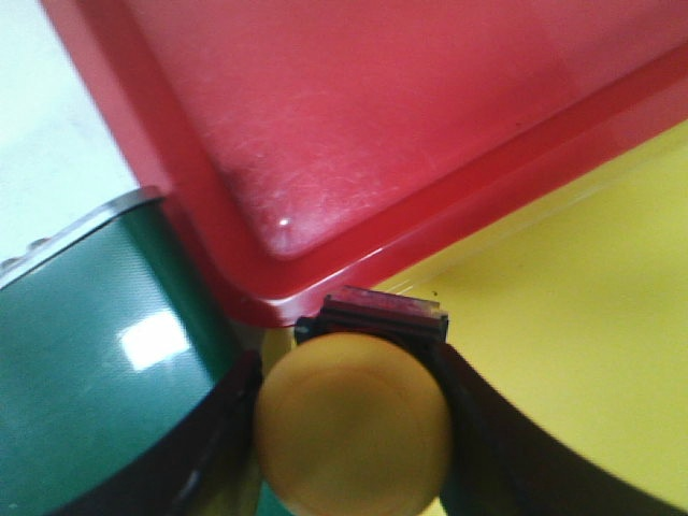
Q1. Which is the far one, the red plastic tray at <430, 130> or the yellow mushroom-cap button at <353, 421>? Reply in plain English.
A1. That would be the red plastic tray.

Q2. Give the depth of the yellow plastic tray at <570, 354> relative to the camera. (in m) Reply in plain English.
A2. About 0.228 m from the camera.

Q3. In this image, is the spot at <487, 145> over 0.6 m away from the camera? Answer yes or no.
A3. no

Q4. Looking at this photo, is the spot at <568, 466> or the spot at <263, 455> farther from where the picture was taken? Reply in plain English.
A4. It's the spot at <263, 455>.

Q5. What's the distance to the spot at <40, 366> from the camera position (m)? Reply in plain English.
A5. The spot at <40, 366> sits about 0.177 m away.

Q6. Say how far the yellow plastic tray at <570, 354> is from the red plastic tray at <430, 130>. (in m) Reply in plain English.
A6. That's roughly 0.113 m.

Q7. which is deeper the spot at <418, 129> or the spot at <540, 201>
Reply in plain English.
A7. The more distant is the spot at <418, 129>.

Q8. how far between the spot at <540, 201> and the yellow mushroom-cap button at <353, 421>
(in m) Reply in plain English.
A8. Estimated: 0.137 m.

